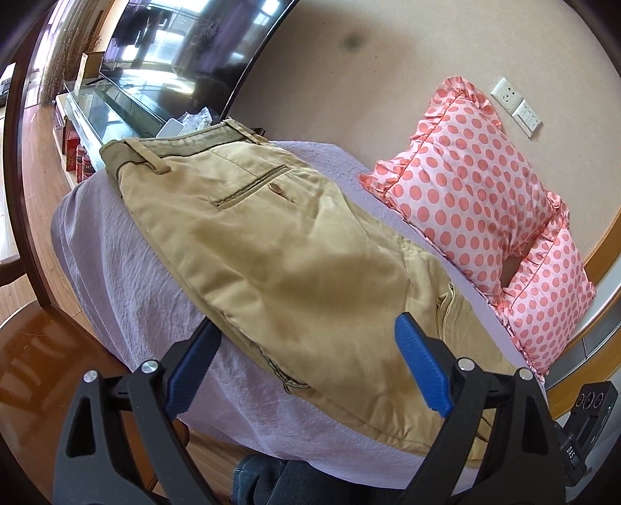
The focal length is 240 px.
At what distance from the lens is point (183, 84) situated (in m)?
0.534

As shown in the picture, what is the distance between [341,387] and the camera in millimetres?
100

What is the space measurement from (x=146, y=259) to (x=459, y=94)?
0.713m

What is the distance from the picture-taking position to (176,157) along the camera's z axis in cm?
14.4

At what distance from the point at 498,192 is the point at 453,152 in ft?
0.493

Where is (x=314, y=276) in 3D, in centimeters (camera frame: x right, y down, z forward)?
(0.3, 1.3, 13.2)

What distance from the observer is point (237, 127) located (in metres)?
0.233

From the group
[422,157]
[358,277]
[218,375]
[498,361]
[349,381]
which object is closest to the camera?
[349,381]

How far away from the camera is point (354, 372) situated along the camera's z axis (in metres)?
0.109

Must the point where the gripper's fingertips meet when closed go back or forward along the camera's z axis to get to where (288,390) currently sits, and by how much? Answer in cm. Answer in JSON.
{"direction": "back", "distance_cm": 3.0}

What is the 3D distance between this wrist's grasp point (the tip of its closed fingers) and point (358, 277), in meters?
0.049

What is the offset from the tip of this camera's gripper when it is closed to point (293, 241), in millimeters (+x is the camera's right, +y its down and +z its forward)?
(-10, -42, 14)

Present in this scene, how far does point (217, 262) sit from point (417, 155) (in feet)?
1.623

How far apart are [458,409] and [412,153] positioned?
541 millimetres

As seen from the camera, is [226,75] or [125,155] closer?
[125,155]

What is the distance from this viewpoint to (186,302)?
11.2 centimetres

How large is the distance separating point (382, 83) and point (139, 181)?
25.80 inches

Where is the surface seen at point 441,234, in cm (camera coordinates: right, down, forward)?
(26.4, -4.0, 42.8)

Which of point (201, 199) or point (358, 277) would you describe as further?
point (358, 277)

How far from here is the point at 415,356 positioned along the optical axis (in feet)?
0.286

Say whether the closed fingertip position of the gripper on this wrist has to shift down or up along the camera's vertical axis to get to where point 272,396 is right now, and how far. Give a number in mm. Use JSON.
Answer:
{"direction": "down", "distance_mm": 48}

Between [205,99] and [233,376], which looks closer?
[233,376]

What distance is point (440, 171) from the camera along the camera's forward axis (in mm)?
418

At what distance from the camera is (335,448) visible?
4.98 inches

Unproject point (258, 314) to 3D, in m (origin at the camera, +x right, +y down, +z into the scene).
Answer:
(-0.021, 0.025, 0.096)

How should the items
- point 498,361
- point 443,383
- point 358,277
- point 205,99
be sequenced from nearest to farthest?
point 443,383
point 358,277
point 498,361
point 205,99

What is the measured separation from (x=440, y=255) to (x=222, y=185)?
43.7 cm
